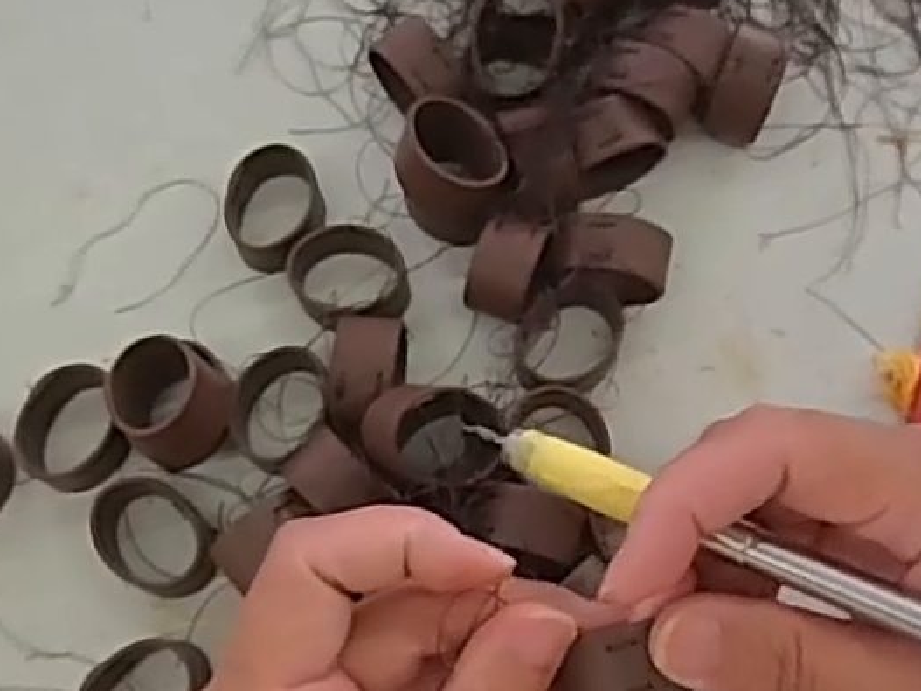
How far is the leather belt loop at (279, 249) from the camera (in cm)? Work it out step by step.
Opposite edges: (275, 143), (275, 273)
Real size ≈ 4.1 cm
Size in the image = 273 - 143 = 130 px
Focal length ≈ 1110 px
Depth = focal length * real size / size in the image = 1110 * 4.1 / 130 = 35.0 cm
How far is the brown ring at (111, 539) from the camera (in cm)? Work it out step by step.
Opposite edges: (90, 535), (215, 535)
Real size ≈ 3.6 cm
Size in the image = 215 - 90 = 125 px
Depth = focal length * real size / size in the image = 1110 * 3.6 / 125 = 32.0 cm
